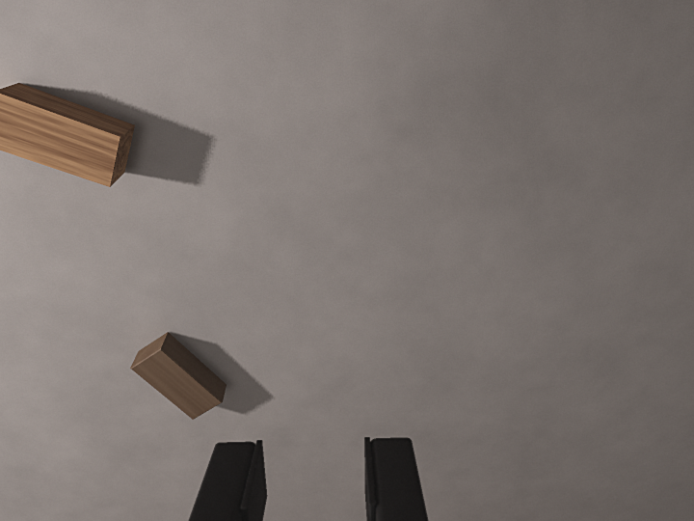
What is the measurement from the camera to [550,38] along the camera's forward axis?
0.31 m

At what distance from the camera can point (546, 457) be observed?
0.51 meters

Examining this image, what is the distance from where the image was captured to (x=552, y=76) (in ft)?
1.07

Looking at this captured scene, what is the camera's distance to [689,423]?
1.617ft

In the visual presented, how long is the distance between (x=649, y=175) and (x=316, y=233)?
245 mm

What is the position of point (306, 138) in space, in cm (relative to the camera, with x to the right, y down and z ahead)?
(-2.8, -8.2, 33.7)

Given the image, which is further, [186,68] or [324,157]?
[324,157]

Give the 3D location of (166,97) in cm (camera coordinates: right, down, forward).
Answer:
(-11.6, -10.4, 32.0)

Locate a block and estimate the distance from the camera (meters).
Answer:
(63,134), 0.300 meters

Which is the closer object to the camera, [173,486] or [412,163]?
[412,163]

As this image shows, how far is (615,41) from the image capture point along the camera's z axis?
0.32 m

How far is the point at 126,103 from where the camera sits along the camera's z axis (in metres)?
0.32

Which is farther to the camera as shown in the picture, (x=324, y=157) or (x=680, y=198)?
(x=680, y=198)

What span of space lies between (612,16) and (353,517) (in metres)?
0.51

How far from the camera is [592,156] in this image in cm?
35.4

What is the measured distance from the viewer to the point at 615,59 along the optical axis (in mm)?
322

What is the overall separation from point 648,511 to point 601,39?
51.7 cm

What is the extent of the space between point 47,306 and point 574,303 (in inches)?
16.66
